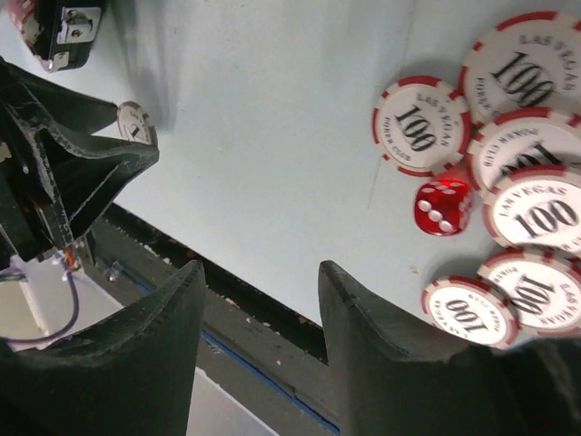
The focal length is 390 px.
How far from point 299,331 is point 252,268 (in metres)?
0.054

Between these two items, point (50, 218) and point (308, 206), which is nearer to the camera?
point (50, 218)

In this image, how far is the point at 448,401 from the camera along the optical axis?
0.169ft

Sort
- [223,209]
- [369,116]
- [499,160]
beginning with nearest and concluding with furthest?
[499,160] < [369,116] < [223,209]

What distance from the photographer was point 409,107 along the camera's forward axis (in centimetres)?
15.5

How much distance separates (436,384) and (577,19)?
0.404 feet

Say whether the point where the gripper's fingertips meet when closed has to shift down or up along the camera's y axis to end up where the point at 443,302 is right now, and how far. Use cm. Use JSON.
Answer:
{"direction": "down", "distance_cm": 2.0}

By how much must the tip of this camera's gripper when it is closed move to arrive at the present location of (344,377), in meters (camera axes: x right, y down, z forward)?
(0.025, 0.022, -0.049)

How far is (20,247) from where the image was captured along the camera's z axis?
18.1 centimetres

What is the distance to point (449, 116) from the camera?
0.147 metres

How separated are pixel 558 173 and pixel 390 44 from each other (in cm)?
7.5

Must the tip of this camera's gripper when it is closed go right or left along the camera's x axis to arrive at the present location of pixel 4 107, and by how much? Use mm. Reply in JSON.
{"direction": "left", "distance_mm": 94}

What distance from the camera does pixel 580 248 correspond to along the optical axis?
141 millimetres

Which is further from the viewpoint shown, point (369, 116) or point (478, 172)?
point (369, 116)

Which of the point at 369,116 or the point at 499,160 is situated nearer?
the point at 499,160

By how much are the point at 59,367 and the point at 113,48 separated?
0.273 meters

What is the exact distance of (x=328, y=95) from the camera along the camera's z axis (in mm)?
179

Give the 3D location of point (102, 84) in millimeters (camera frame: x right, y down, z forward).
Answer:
(-144, -102, 287)

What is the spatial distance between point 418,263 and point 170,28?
0.187 metres

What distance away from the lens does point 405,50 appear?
15.1cm

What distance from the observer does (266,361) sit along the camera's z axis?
302 mm

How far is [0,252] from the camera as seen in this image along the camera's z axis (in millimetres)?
404

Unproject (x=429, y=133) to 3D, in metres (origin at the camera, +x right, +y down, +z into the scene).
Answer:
(0.053, -0.032, 0.155)

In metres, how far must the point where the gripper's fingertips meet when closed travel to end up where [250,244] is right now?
0.111

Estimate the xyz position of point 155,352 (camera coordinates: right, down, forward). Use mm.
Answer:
(-28, 28, 80)

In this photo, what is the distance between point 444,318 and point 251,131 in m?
0.136

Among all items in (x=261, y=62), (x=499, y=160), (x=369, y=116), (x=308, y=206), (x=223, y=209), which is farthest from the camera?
(x=223, y=209)
